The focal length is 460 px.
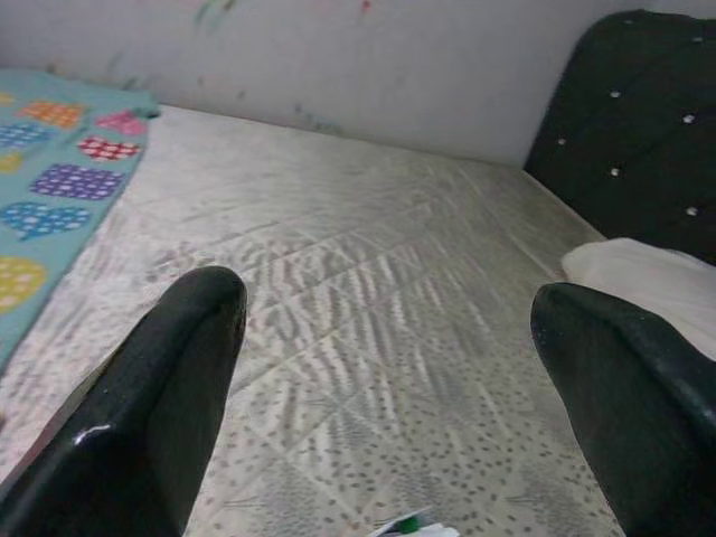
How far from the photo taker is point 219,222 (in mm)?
873

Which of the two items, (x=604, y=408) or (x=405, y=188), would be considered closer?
(x=604, y=408)

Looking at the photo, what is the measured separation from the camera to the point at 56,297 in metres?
0.612

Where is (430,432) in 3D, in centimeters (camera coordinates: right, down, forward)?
(8.4, 20.1, 55.9)

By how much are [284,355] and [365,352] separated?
0.116 meters

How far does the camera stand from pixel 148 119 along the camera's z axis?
4.046ft

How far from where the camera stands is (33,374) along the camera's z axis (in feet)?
1.664

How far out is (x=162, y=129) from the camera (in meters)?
1.201

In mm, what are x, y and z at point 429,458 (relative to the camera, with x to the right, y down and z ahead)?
(78, 219, 527)

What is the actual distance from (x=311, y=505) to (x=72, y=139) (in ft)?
3.181

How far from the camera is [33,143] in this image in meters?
0.949

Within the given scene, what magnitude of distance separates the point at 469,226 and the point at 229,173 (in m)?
0.592

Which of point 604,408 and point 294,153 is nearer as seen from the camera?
point 604,408

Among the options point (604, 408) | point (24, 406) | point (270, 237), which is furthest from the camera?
point (270, 237)

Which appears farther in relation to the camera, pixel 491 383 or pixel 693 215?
pixel 693 215

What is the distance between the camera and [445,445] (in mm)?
548

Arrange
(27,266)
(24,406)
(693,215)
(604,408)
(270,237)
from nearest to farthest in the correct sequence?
(604,408), (24,406), (27,266), (270,237), (693,215)

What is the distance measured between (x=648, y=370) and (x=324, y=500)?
1.492ft

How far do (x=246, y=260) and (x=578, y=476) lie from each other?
582 millimetres

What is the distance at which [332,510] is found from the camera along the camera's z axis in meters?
0.451

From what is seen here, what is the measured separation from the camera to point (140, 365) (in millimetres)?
64

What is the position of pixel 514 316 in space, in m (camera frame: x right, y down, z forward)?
(0.278, 0.086, 0.832)

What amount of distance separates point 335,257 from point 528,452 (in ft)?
1.507
